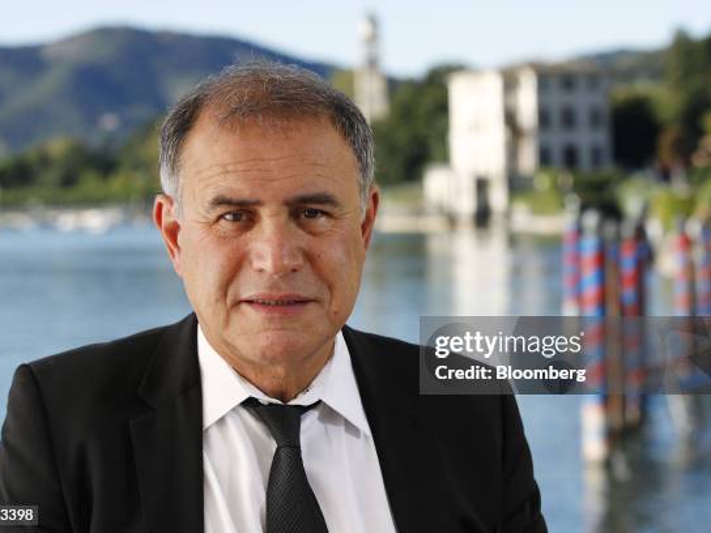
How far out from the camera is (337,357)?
110cm

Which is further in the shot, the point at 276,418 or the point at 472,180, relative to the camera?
the point at 472,180

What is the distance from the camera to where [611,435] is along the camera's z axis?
7.32 m

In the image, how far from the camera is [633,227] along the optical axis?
824 cm

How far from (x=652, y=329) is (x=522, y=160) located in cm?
3678

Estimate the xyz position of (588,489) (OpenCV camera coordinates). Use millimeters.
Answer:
(1134, 1083, 6600)

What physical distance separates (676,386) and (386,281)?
1728 centimetres

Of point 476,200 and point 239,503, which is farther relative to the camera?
point 476,200

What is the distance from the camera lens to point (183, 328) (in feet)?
3.64

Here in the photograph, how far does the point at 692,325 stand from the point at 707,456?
524 cm

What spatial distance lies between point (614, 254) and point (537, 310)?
9663 millimetres

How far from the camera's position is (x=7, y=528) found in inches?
38.4

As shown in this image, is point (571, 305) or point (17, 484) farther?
point (571, 305)

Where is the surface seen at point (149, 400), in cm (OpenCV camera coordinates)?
(-16, 10, 105)

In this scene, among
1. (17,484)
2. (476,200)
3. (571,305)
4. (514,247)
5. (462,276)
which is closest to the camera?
(17,484)

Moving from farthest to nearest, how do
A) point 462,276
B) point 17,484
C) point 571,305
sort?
point 462,276 → point 571,305 → point 17,484

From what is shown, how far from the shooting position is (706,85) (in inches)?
1583

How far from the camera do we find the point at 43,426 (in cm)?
101

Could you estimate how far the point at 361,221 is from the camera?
3.44 ft

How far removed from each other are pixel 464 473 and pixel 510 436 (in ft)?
0.22

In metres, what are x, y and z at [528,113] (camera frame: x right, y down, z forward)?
(5.40, -4.79, 42.31)

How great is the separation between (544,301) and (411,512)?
1695 centimetres

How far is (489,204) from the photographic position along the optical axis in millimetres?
39242
